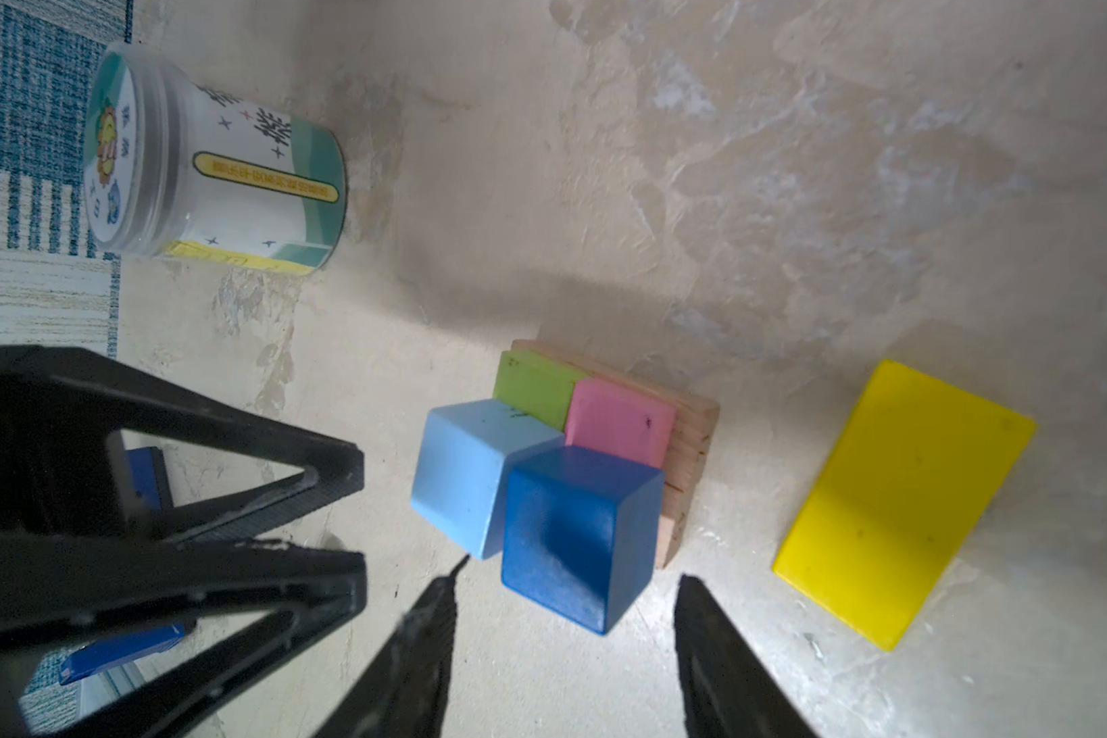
Query: Camera stays still; the yellow block at pixel <931, 445> moves. Right or left to be horizontally centred? Return JSON.
Result: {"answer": "left"}
Query: which direction does the light-blue cube at pixel <480, 436> need to be dragged to reach the yellow block at pixel <931, 445>, right or left? Return JSON.
Result: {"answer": "right"}
Query: Toward the dark-blue cube at pixel <584, 503>: must the yellow block at pixel <931, 445> shift left or right in the frame? Return JSON.
Result: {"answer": "left"}
